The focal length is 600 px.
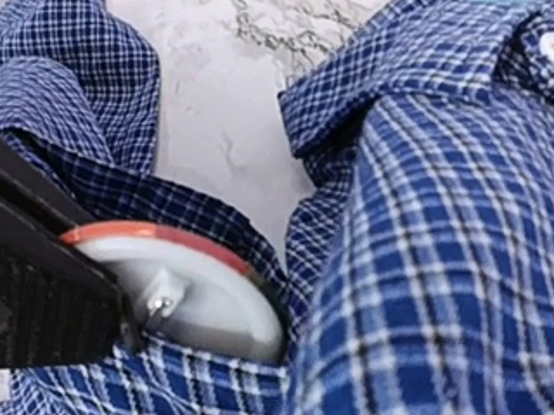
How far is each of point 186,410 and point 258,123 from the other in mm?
169

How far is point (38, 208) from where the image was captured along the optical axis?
0.081 m

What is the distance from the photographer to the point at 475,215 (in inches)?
3.22

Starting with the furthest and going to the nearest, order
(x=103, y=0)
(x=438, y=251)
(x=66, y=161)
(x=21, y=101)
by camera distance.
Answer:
(x=103, y=0)
(x=21, y=101)
(x=66, y=161)
(x=438, y=251)

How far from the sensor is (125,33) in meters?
0.293

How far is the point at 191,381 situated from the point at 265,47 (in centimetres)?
20.2

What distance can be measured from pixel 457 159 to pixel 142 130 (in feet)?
0.658

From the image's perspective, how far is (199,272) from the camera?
0.267ft

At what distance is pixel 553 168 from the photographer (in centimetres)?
10.7

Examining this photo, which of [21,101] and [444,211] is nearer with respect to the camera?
[444,211]

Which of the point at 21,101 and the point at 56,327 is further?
the point at 21,101

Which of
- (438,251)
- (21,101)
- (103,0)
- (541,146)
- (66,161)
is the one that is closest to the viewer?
(438,251)

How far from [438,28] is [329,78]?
0.047 meters

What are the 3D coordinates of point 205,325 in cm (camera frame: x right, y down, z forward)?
(-1.1, 1.7, 8.6)

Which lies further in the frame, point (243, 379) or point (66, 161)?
point (66, 161)

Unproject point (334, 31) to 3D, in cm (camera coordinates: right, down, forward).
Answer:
(2.4, -7.5, 24.7)

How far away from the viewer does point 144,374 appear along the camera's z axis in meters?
0.090

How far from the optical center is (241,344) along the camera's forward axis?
8.8cm

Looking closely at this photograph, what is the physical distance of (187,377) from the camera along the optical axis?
3.35 inches

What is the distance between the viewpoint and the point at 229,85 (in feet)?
0.861

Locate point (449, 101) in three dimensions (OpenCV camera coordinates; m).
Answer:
(0.037, -0.023, 0.123)

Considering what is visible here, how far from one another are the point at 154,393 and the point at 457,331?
0.052 metres
